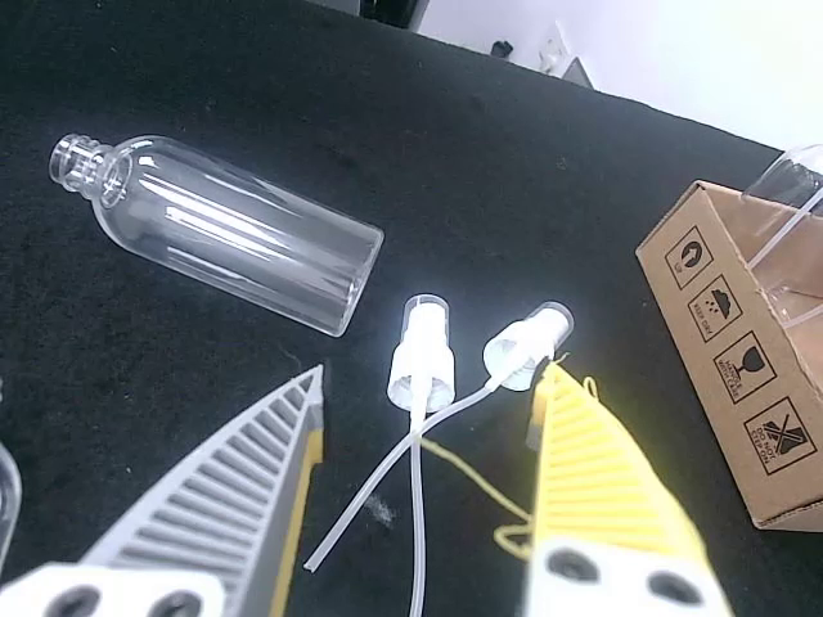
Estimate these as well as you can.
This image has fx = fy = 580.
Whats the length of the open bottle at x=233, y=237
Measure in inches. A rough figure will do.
5 in
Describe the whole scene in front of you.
A clear, empty bottle without a cap lies on its side on a black surface, near two white pump tops with long thin tubes. A brown cardboard box with printed handling symbols sits on the right, with clear items and tubes inside it. My two ribbed gripper fingers, one grey and one yellow, reach in from the bottom, and a thin yellow string lies near the pump tops.
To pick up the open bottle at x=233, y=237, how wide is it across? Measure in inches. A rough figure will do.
2 in
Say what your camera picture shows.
It shows a gripper with grey and yellow fingers over a black surface holding a clear bottle, two white pump tops with tubes, and a cardboard box.
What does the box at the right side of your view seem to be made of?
Brown cardboard
